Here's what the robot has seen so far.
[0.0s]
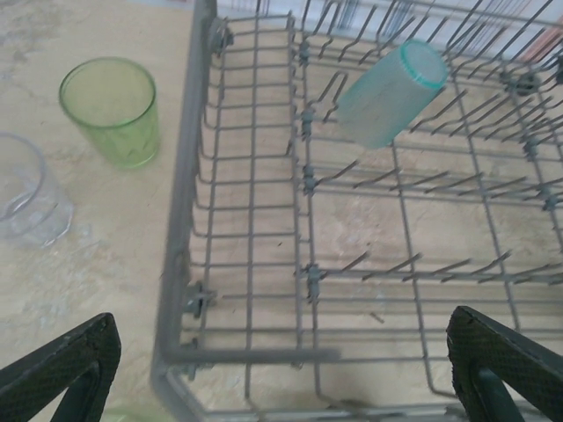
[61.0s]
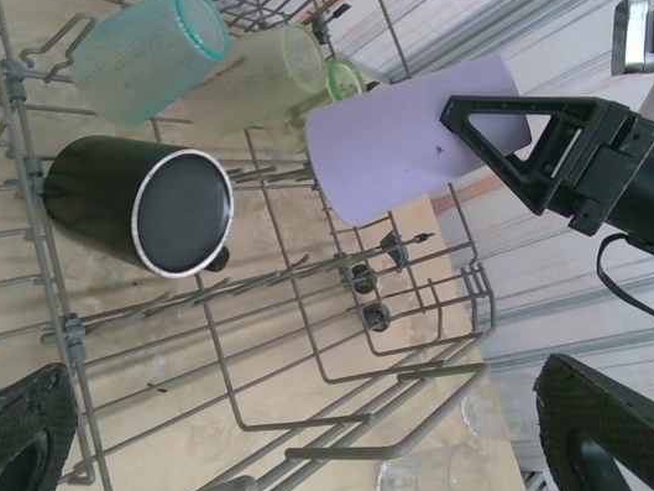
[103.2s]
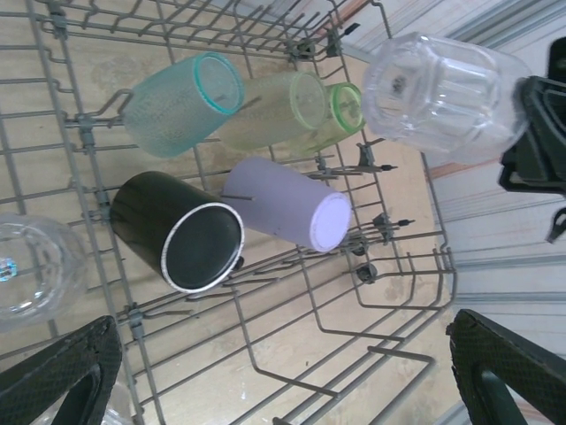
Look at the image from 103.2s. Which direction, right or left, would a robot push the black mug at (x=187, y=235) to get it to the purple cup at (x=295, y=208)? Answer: right
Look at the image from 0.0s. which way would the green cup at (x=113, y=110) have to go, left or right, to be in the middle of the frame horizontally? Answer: right
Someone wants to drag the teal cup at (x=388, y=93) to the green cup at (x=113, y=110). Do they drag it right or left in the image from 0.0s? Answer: left
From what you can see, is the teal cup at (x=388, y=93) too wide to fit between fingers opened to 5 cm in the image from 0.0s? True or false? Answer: True
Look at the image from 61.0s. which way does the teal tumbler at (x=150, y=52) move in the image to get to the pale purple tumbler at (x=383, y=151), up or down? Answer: down
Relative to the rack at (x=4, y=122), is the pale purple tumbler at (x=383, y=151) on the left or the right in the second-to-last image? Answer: right
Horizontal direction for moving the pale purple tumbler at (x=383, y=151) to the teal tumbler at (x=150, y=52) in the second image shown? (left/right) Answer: left
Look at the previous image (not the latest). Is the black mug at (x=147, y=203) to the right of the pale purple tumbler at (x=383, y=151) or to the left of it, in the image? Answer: left
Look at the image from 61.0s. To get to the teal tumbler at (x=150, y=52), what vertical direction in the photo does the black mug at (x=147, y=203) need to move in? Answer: up
